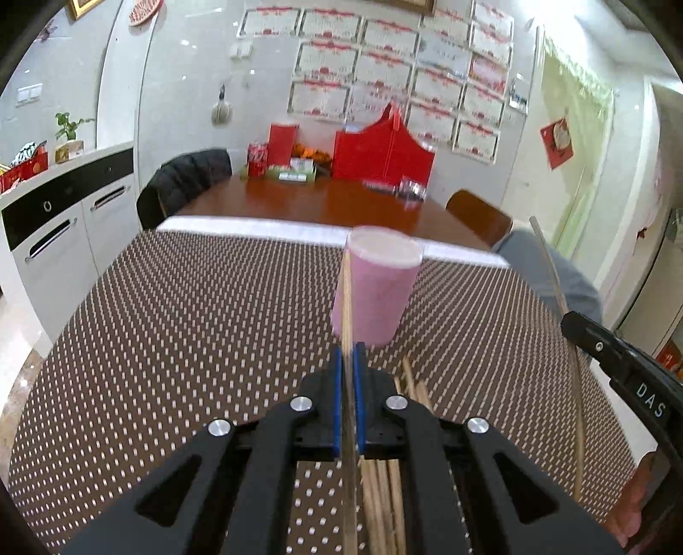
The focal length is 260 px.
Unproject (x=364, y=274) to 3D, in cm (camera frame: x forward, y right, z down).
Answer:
(24.3, 1.9, -1.1)

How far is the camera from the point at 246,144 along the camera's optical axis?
105.2 cm

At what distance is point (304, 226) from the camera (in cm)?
52.6

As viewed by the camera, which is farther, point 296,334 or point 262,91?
point 262,91

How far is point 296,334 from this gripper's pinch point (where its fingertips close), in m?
0.16

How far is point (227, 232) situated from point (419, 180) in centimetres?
87.4

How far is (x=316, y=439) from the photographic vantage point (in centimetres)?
6.6

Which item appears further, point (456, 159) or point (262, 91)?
point (456, 159)

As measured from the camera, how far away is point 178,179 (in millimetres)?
629

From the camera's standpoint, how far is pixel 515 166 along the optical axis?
1186 millimetres

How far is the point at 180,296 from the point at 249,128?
1059mm

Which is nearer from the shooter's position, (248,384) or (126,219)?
(248,384)

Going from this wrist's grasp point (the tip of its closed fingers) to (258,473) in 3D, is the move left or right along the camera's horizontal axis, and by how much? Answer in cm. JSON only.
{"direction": "left", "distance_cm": 2.0}

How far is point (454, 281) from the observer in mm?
451

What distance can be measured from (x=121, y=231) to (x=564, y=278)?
1.82m

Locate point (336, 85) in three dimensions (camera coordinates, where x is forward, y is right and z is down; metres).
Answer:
(0.935, -0.035, -0.902)

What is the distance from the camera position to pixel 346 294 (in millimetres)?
155

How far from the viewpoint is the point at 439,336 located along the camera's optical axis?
1.052 feet

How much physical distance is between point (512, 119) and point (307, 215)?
135.4cm

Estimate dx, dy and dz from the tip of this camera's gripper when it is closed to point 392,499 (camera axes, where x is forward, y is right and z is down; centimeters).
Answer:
(1.8, 3.7, 12.8)

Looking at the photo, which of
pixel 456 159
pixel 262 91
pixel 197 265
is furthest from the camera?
pixel 456 159

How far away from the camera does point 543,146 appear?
1194 millimetres

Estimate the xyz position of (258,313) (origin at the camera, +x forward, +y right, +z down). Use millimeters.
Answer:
(300, -101, 33)

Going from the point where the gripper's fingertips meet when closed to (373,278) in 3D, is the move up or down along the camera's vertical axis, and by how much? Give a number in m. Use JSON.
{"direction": "up", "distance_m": 0.041}

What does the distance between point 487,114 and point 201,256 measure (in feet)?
4.77

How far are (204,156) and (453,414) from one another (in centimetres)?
100.3

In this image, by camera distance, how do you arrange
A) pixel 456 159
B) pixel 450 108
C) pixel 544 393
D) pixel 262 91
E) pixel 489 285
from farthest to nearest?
1. pixel 456 159
2. pixel 450 108
3. pixel 262 91
4. pixel 489 285
5. pixel 544 393
